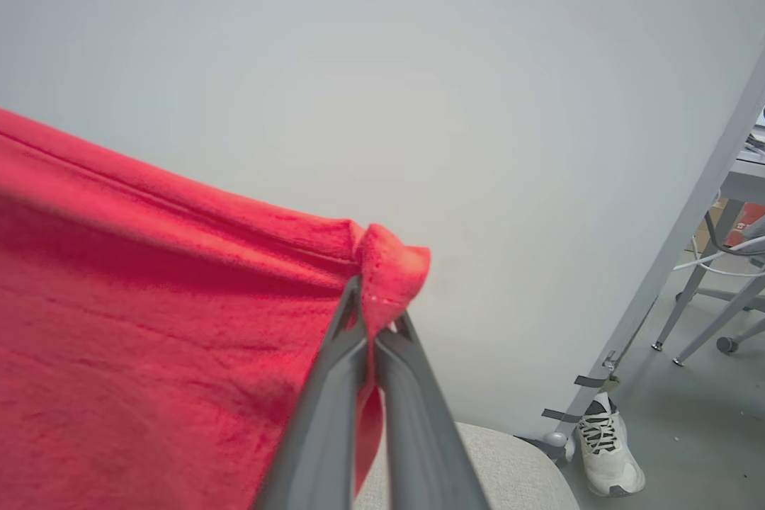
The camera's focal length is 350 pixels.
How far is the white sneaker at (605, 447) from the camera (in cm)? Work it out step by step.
Actual span ≈ 10.2 cm
Edges: (582, 456), (626, 439)
Apparent span = √((626 − 582)² + (456 − 439)²) = 47 px
Depth = focal length × actual span / apparent span = 350 × 10.2 / 47 = 76.0 cm
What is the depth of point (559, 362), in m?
0.579
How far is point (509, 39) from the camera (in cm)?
39.6
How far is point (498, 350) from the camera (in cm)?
59.8
